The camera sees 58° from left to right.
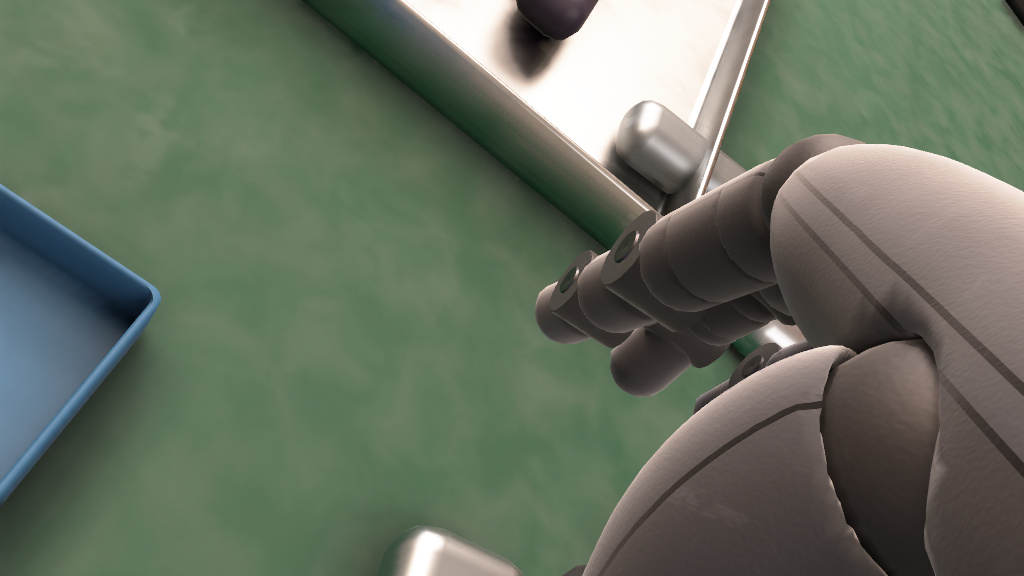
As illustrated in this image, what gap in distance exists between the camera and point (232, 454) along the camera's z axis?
0.453m

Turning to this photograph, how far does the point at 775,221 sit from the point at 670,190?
62.9 cm

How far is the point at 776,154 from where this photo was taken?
0.892 meters

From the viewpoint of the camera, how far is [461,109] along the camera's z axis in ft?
2.105

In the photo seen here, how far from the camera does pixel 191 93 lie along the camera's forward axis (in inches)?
21.35

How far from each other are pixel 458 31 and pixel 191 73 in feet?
0.728

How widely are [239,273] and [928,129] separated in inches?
36.59

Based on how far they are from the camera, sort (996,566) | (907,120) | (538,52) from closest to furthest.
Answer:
(996,566) < (538,52) < (907,120)

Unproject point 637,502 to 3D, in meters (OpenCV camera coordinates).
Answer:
(0.013, 0.023, 0.097)

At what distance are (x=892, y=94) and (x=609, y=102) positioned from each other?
1.730 feet

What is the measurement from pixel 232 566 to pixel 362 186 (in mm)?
250

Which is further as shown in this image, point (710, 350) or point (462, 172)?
point (462, 172)

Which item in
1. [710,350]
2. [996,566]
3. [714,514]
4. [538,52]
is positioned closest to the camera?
[996,566]

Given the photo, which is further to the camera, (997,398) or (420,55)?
(420,55)

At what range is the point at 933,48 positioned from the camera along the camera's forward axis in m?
1.274

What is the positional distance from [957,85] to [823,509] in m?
1.346

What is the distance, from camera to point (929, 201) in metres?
0.098

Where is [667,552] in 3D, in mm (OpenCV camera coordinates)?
(15, 26, 91)

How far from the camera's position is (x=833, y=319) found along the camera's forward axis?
0.101 m

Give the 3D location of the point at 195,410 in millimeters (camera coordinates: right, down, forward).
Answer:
(-156, 60, 453)

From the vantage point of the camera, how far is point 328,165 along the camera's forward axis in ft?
1.884

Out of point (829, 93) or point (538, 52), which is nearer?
point (538, 52)

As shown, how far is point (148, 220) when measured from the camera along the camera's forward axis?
19.21 inches
